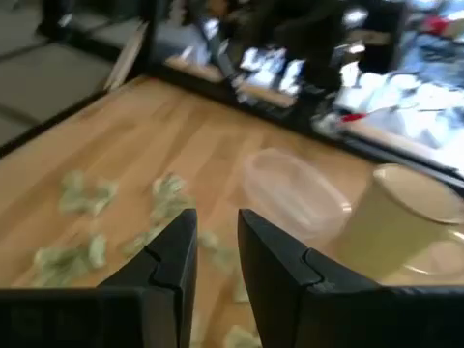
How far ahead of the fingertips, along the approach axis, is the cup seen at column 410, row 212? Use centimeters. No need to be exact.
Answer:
19 cm.
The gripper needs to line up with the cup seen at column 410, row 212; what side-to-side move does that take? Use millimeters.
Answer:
Right by 208 mm.
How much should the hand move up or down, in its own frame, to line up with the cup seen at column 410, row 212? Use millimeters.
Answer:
Down by 94 mm.
